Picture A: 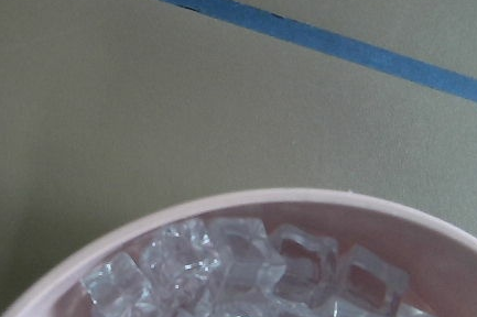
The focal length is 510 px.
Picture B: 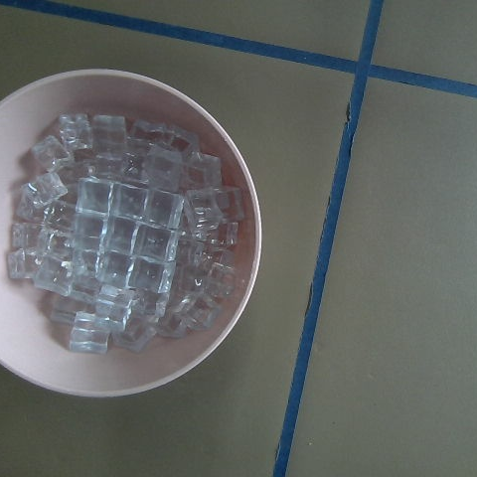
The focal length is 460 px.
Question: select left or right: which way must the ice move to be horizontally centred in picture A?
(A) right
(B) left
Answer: (B) left

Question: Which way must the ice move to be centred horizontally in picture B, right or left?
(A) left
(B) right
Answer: (B) right

